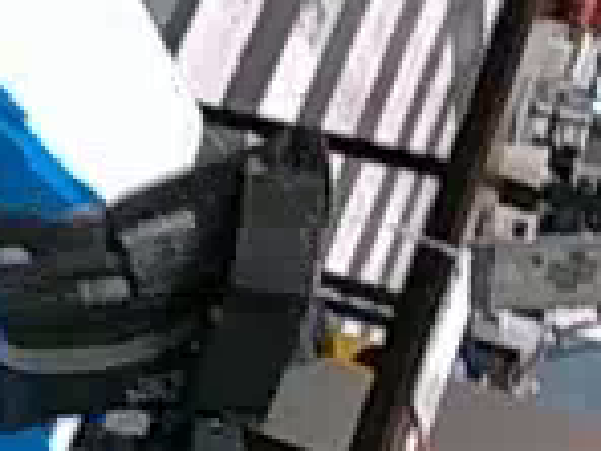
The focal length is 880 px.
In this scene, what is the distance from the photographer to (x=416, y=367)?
4.538ft

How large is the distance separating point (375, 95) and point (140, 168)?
4.084 metres

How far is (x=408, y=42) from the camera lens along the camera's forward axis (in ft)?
16.874

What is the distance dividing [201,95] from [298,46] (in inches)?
32.10

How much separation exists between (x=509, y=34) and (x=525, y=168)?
0.971 feet

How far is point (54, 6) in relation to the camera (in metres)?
0.576

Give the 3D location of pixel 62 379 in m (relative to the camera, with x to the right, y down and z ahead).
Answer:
(-0.075, 0.049, 0.273)

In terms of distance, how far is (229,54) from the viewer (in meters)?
2.862

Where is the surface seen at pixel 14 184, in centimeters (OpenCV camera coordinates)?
(-17.3, -2.4, 51.1)

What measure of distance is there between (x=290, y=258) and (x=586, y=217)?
185.6cm

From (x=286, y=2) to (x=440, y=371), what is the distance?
196.0cm

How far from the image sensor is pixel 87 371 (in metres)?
0.273

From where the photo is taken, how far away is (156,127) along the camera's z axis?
0.762 meters

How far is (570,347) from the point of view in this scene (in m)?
8.110

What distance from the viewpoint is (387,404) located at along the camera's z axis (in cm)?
136.4

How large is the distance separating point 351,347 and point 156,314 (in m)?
2.616

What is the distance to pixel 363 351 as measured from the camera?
2827 millimetres

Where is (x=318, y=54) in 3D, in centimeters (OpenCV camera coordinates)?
(6.3, -71.1, 371.6)
